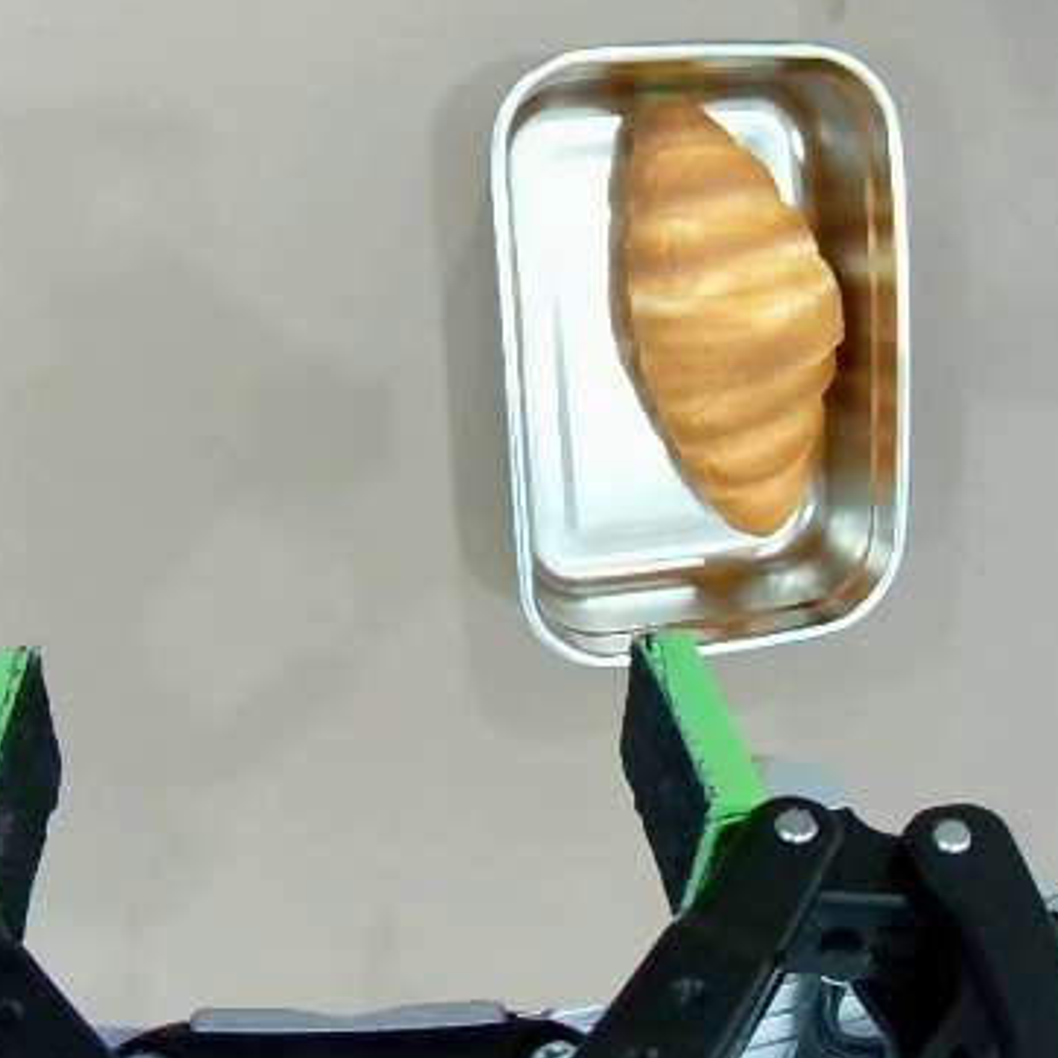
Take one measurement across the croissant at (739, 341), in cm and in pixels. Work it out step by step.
Actual size ≈ 13.5 cm
Edges: (628, 120), (809, 481)
Apparent size = √((809 - 628)² + (481 - 120)²) = 404 px
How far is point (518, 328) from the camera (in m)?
0.352
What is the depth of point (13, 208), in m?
0.345
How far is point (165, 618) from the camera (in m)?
0.373
